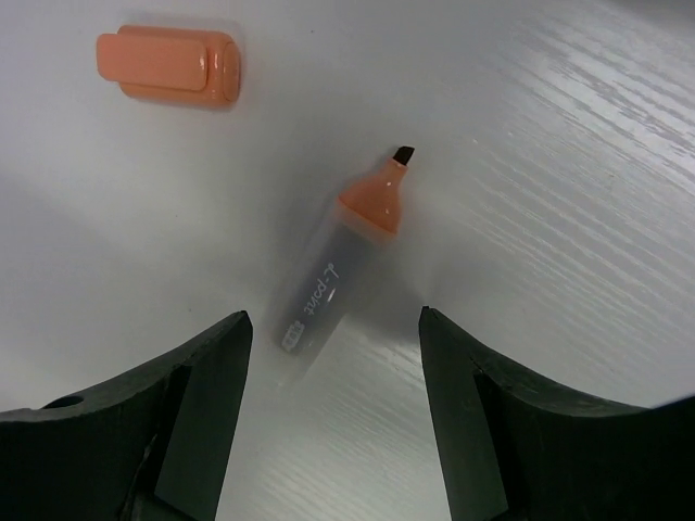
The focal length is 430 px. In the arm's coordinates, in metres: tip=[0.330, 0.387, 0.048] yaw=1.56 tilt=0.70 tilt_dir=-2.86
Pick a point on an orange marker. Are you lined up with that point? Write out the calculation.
Orange marker: pixel (339, 255)
Spot straight below the gripper: (338, 314)
Error right in the image ≈ 0.003 m
Error up in the image ≈ 0.022 m
Image right, in the arm's axes = (cos(yaw), sin(yaw)) = (cos(1.56), sin(1.56)) = (0.011, 1.000)
Image up, in the arm's axes = (-sin(yaw), cos(yaw)) = (-1.000, 0.011)
Move = error right × image right + error up × image up = 0.003 × (0.011, 1.000) + 0.022 × (-1.000, 0.011) = (-0.022, 0.003) m
Goal = tip + move = (0.330, 0.387) + (-0.022, 0.003) = (0.308, 0.390) m
Length of the move = √((-0.022)² + 0.003²) = 0.022 m
Lined up (within 0.02 m)? 0.022 ≥ 0.02, so no
